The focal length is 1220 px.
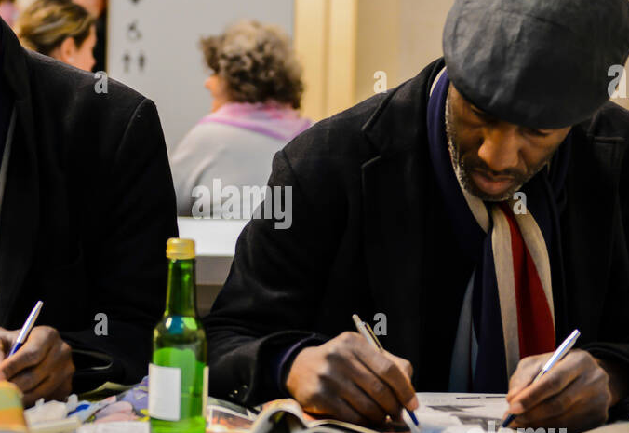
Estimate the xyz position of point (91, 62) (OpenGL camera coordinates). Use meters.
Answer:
(-0.99, 0.69, -5.40)

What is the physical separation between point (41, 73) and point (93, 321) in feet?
1.52

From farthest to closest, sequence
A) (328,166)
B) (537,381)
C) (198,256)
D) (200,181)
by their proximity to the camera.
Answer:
1. (200,181)
2. (198,256)
3. (328,166)
4. (537,381)

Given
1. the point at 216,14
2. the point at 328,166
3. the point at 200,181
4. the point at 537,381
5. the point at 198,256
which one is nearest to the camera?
the point at 537,381

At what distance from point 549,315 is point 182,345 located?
29.4 inches

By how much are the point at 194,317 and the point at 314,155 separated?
25.4 inches

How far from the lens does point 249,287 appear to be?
1.94m

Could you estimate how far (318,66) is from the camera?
630 centimetres

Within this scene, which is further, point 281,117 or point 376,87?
point 376,87

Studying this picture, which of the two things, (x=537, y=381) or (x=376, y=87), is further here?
(x=376, y=87)

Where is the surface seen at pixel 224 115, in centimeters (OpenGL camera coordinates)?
(-32, 36, -433)

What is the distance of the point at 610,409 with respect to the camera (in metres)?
1.73

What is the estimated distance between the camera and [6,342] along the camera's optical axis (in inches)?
64.0

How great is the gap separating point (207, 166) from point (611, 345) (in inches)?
99.7

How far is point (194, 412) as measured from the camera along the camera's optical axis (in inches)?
57.6

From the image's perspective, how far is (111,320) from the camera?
199 centimetres

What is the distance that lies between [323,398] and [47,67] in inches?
38.0

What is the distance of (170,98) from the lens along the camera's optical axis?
19.7 ft

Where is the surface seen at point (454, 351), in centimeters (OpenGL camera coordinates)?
(23, -22, -201)

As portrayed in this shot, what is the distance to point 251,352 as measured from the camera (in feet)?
5.59

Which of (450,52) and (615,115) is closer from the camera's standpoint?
(450,52)

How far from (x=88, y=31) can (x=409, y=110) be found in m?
3.39

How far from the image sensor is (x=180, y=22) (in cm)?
594
